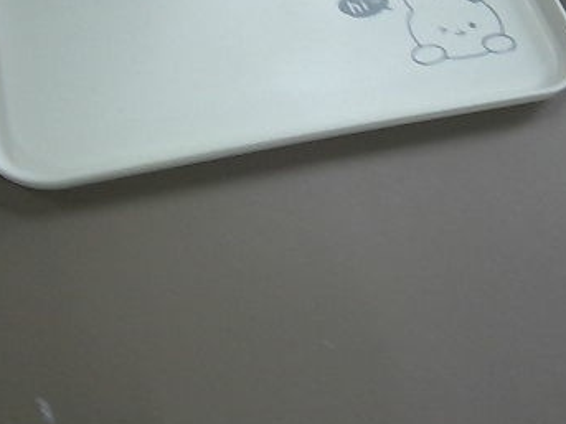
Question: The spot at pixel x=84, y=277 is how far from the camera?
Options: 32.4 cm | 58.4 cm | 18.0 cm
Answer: 32.4 cm

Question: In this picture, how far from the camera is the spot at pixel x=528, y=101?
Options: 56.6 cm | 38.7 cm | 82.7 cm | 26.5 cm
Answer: 38.7 cm

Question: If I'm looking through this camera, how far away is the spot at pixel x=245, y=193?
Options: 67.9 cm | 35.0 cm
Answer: 35.0 cm

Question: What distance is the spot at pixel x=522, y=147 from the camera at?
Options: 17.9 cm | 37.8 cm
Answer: 37.8 cm

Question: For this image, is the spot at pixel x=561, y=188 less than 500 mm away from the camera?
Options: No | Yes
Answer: Yes

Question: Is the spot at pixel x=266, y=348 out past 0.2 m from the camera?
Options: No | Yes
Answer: Yes

